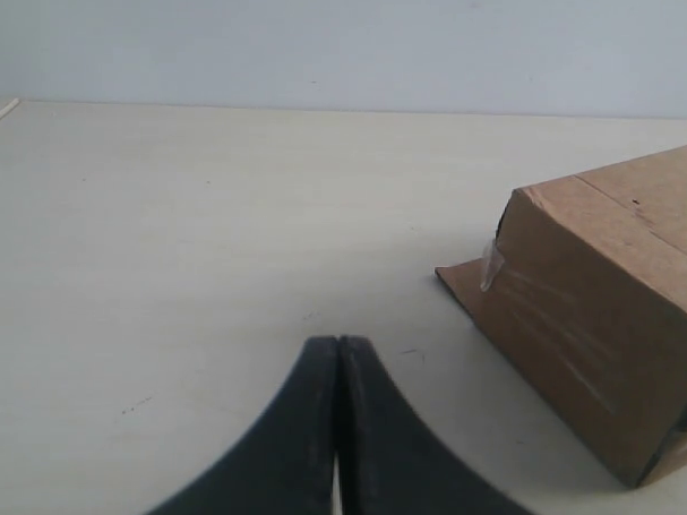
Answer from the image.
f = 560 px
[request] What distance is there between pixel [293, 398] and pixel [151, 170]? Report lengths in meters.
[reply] 0.46 m
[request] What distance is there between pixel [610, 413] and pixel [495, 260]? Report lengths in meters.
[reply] 0.10 m
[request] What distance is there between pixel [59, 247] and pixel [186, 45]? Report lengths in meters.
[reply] 0.28 m
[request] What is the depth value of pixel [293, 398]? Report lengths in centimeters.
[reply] 9 cm
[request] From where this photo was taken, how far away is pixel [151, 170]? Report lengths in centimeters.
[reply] 51 cm
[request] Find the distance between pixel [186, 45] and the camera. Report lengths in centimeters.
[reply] 58 cm
